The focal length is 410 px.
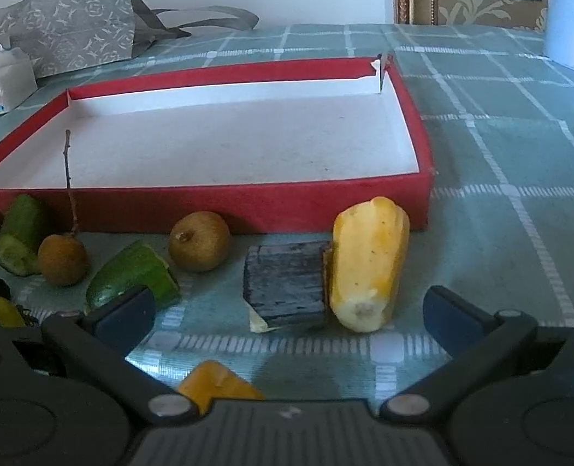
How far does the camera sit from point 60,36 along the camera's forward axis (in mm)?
486

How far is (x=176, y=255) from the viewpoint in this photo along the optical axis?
7.23 inches

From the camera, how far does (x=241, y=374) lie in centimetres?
14.8

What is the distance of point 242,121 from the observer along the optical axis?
1.037ft

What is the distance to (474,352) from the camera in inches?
2.85

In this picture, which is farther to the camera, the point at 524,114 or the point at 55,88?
the point at 55,88

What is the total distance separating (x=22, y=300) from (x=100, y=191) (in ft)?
0.243

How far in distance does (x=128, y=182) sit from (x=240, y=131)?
9.4 centimetres

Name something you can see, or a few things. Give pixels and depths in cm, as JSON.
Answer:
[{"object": "dark cane block", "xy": [287, 282], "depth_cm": 14.6}]

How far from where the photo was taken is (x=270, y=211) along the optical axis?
19.8 centimetres

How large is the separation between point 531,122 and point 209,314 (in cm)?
29.4

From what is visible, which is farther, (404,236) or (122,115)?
(122,115)

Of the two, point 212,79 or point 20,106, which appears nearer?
point 212,79

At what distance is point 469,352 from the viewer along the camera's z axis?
0.072 metres

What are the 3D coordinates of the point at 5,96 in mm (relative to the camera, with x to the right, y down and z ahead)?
(-375, -169, 422)

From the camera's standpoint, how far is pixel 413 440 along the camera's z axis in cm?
5.1

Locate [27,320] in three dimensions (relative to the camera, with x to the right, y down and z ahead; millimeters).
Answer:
(-124, 45, 164)

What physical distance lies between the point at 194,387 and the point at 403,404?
0.066 metres
